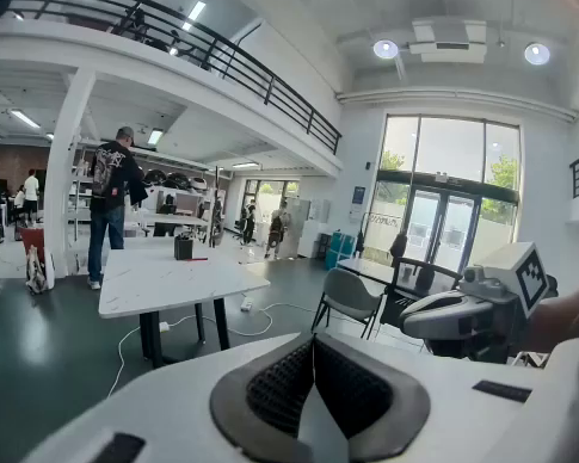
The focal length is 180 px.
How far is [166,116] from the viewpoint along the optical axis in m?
3.075

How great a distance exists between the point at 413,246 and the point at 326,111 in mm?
4250

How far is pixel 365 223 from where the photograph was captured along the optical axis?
4.502 metres

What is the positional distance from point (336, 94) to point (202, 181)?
461.5 cm

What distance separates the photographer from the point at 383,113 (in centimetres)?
422.1

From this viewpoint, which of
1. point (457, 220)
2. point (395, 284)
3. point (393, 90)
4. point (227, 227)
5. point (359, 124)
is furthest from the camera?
point (227, 227)

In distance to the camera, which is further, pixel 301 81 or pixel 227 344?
pixel 301 81

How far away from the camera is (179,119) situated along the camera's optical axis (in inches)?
113.29

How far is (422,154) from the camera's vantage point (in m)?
3.733

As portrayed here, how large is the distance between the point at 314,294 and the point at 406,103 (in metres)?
5.424

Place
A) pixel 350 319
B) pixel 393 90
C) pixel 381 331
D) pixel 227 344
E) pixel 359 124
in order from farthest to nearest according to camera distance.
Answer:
pixel 359 124 > pixel 393 90 > pixel 350 319 > pixel 381 331 > pixel 227 344

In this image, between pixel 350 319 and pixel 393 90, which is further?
pixel 393 90

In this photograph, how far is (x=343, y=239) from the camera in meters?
3.830

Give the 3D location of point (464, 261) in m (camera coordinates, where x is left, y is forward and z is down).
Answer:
(-3.969, 2.969, 0.638)

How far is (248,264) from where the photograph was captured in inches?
142.74

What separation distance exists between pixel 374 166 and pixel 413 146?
1.214 meters

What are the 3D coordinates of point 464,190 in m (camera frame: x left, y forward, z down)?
(-3.985, 3.016, -1.040)

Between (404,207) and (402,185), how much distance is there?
0.570 metres

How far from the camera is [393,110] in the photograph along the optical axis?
4041mm

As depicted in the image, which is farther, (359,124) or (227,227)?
(227,227)

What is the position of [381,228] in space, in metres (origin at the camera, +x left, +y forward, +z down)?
(-2.359, 4.285, -0.101)

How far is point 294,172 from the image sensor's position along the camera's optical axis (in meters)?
5.857

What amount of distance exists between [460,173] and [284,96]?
4.339m
